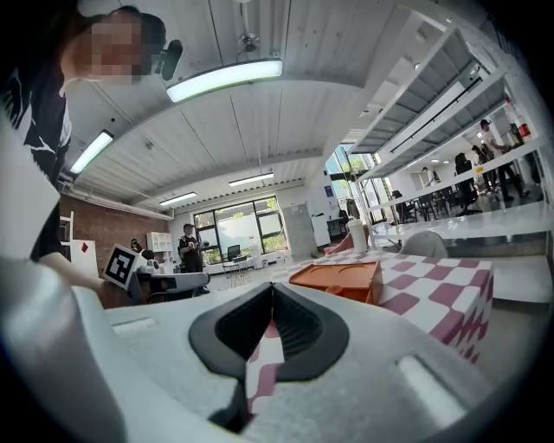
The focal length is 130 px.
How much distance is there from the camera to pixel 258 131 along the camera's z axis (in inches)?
84.33

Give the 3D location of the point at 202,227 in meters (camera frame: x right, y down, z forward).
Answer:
(-2.784, 0.360, 4.686)

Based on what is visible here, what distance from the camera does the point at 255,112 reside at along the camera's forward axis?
1.728 metres

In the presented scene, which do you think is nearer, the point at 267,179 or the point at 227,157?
the point at 227,157

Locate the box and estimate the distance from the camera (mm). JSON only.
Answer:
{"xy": [342, 279], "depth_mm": 297}

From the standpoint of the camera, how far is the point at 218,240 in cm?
466.4

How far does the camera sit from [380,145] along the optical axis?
4.856 feet

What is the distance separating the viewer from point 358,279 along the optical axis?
0.860 ft

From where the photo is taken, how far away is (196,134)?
1.796 meters

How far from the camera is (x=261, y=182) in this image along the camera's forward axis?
176.60 inches

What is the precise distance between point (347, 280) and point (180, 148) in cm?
293.7

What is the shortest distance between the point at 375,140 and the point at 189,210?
5728 mm

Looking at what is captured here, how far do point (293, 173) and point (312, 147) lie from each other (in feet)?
4.466

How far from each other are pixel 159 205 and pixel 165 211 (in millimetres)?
636

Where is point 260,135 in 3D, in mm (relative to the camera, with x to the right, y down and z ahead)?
(-282, -1615, 2265)

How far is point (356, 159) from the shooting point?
5.693 metres

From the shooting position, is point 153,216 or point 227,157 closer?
point 227,157
